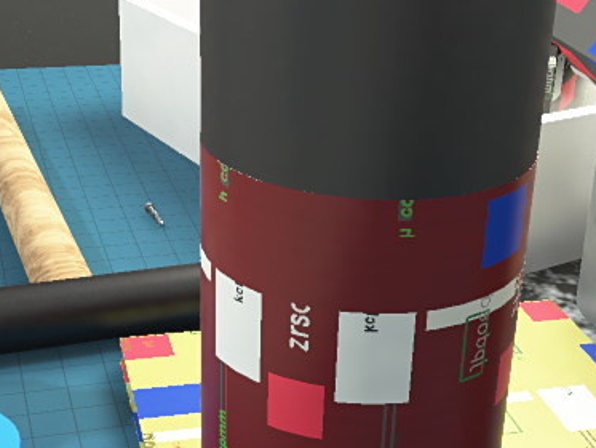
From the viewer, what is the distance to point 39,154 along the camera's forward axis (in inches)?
27.04

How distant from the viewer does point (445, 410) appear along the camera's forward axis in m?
0.260

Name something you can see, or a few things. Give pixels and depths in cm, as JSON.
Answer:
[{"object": "hammer", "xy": [48, 263], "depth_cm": 49.8}]

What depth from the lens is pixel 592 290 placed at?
0.512 m

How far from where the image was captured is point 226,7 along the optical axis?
23.7 centimetres

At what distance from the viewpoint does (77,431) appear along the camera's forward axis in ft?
1.397

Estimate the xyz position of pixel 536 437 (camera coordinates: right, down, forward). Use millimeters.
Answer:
(83, 74, 410)

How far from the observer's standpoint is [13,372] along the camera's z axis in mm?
463

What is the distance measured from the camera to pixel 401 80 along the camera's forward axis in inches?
8.90

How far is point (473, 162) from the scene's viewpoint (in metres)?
0.238

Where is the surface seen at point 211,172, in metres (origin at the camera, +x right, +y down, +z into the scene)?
(-0.018, -0.011, 0.257)
